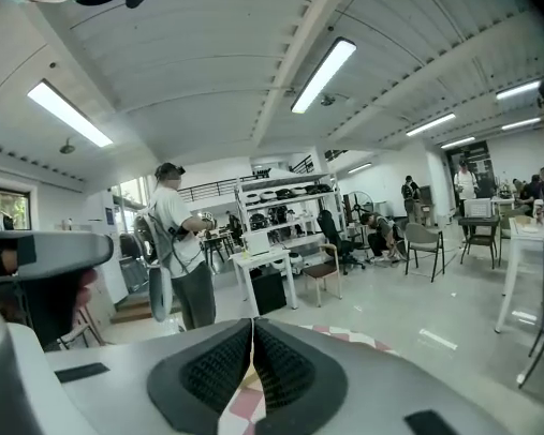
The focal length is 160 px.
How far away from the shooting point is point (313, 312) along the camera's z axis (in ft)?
5.576

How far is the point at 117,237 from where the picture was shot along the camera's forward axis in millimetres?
2994

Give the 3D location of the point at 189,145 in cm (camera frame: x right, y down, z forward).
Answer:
(-153.0, -140.7, 272.3)

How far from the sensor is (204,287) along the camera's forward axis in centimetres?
118.9

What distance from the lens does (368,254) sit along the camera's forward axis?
10.566 ft

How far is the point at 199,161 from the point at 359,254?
155.80 inches

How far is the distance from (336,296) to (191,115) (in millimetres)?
3242

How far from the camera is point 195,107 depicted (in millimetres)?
1871

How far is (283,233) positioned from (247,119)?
8.800ft

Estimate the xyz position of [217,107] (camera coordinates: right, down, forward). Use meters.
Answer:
(-0.747, -1.599, 2.027)

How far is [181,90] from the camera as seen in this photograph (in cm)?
149.5

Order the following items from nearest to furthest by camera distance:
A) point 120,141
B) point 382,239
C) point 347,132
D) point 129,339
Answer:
point 129,339
point 120,141
point 382,239
point 347,132

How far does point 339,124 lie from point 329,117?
1.700ft

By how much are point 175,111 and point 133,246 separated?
3633 millimetres

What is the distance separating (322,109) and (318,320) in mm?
3301

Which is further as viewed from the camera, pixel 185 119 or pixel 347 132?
pixel 347 132

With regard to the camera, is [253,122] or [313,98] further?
[253,122]

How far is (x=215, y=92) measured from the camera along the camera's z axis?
68.08 inches

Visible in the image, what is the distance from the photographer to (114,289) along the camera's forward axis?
6.389ft

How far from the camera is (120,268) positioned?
2335mm

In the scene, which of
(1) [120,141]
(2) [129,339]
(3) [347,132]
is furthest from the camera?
(3) [347,132]

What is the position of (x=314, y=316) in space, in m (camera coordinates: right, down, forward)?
(0.507, 1.110, 1.614)

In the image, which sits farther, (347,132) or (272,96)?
(347,132)
